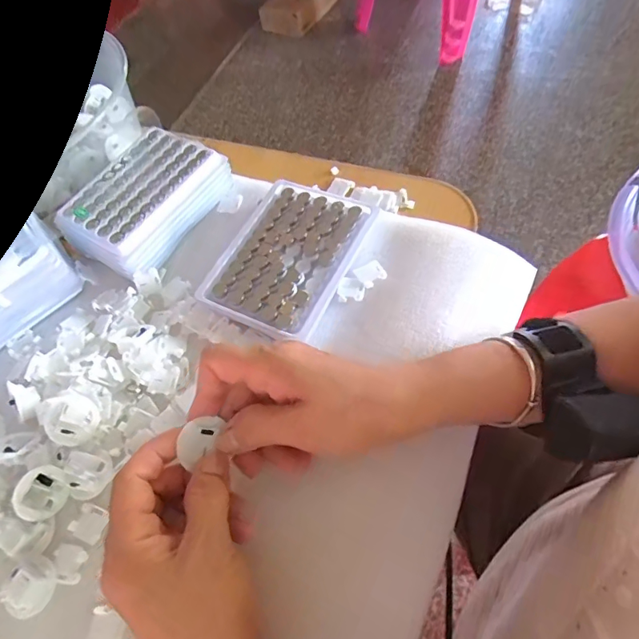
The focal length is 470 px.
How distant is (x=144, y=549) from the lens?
0.220 metres

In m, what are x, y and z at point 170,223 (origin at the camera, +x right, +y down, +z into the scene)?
(-0.125, -0.081, 0.396)

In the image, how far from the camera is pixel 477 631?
33.5 cm

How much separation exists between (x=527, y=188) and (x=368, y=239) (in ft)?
3.669

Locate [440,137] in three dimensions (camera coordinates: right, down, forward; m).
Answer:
(0.368, -0.556, 1.445)

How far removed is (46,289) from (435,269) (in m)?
0.302

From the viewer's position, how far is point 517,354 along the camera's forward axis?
0.898 ft

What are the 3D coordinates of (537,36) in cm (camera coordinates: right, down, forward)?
(78.6, -102.0, 170.5)

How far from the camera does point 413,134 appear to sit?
4.908ft

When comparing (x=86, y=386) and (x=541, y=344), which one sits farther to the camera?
(x=86, y=386)

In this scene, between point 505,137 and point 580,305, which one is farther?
point 505,137

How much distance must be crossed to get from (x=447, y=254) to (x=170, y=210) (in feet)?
0.745

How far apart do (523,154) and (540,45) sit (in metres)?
0.560

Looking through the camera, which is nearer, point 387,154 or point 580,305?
point 580,305

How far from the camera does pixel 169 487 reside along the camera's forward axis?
259mm

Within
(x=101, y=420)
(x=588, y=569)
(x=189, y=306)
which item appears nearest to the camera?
(x=588, y=569)

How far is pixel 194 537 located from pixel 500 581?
24.4 centimetres

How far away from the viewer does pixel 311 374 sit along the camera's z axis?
0.823 ft

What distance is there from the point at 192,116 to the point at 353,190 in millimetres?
1444

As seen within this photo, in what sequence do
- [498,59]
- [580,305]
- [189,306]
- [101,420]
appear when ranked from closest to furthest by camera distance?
[101,420] → [189,306] → [580,305] → [498,59]

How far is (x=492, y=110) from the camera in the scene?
1478 mm

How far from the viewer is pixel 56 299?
15.13 inches

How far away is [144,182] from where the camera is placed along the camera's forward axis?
1.323ft
